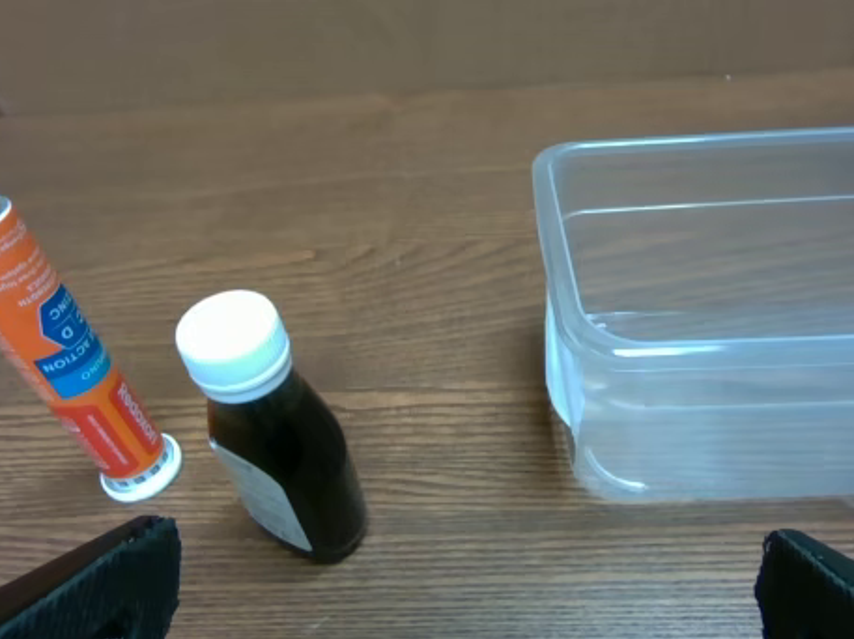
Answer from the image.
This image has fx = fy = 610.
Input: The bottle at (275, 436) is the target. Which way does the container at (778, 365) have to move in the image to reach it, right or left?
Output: Left
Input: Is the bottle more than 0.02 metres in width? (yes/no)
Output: Yes
